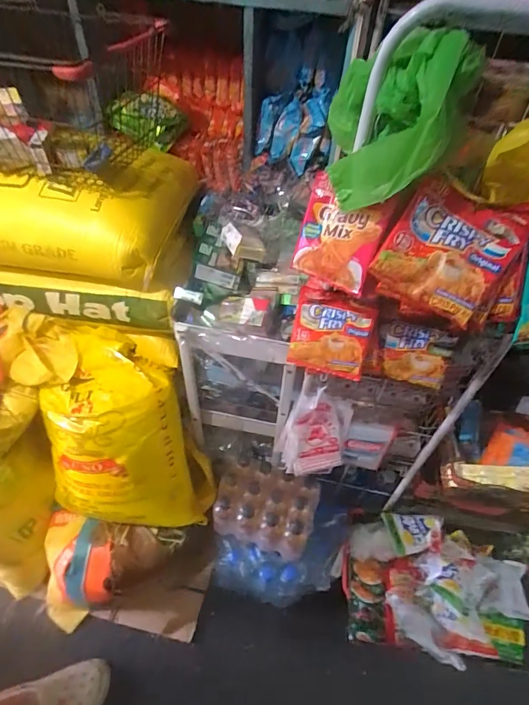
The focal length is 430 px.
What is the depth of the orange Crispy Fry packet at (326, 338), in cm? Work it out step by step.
Edge pixels: (338, 293), (317, 372)
Physical size ≈ 12.6 cm
Size in pixels = √((338 − 317)² + (372 − 293)²) = 82 px
Depth = focal length × physical size / size in pixels = 430 × 12.6 / 82 = 66.1 cm
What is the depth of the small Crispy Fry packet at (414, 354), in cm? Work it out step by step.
Edge pixels: (380, 333), (453, 352)
Physical size ≈ 12.1 cm
Size in pixels = √((453 − 380)² + (352 − 333)²) = 75 px
Depth = focal length × physical size / size in pixels = 430 × 12.1 / 75 = 69.4 cm
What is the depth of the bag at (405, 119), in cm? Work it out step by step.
Edge pixels: (427, 27), (352, 211)
Physical size ≈ 21.4 cm
Size in pixels = √((427 − 352)² + (211 − 27)²) = 199 px
Depth = focal length × physical size / size in pixels = 430 × 21.4 / 199 = 46.2 cm
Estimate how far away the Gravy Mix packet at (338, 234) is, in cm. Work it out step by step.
Edge pixels: (394, 198), (356, 297)
Physical size ≈ 13.2 cm
Size in pixels = √((394 − 356)² + (297 − 198)²) = 106 px
Depth = focal length × physical size / size in pixels = 430 × 13.2 / 106 = 53.5 cm
